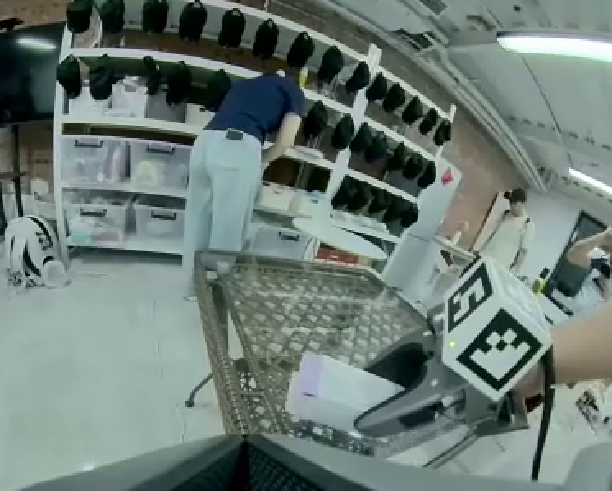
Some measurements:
<question>Seen from the camera, which is farther off, point (250, 99) or point (169, 298)?</question>
<answer>Point (169, 298)</answer>
<question>How far is point (184, 84) from where the picture was taken, in metres?</question>
<answer>1.30m</answer>
<question>Report the depth value at point (435, 301). (in metres)</question>
<answer>2.91m</answer>
<question>Looking at this photo, what's the depth of point (219, 171), in metres?</question>
<answer>1.08m</answer>
<question>How far are point (219, 171) and point (58, 324) from each other, in metres?</question>
<answer>1.12m</answer>
